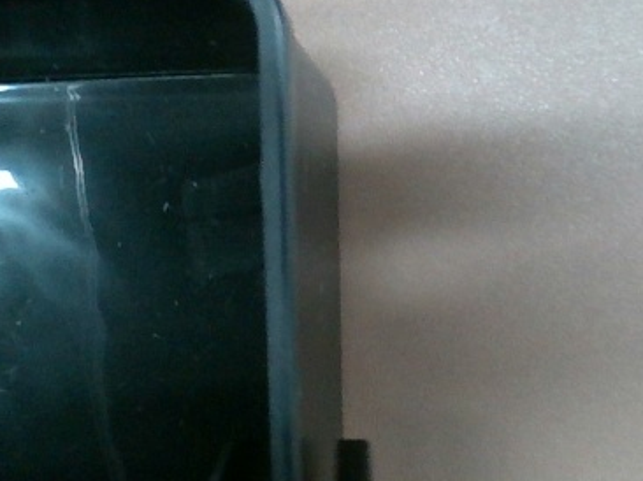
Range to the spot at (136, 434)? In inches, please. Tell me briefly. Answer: The estimated depth of the spot at (136, 434) from the camera is 8.3 inches.
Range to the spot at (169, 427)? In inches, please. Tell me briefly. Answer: The estimated depth of the spot at (169, 427) from the camera is 8.2 inches.
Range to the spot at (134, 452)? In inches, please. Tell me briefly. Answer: The estimated depth of the spot at (134, 452) from the camera is 8.3 inches.
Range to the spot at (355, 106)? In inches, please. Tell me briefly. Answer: The estimated depth of the spot at (355, 106) from the camera is 7.7 inches.
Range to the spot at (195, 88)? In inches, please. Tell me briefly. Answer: The estimated depth of the spot at (195, 88) from the camera is 7.7 inches.
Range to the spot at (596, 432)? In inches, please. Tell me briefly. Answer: The estimated depth of the spot at (596, 432) from the camera is 7.5 inches.
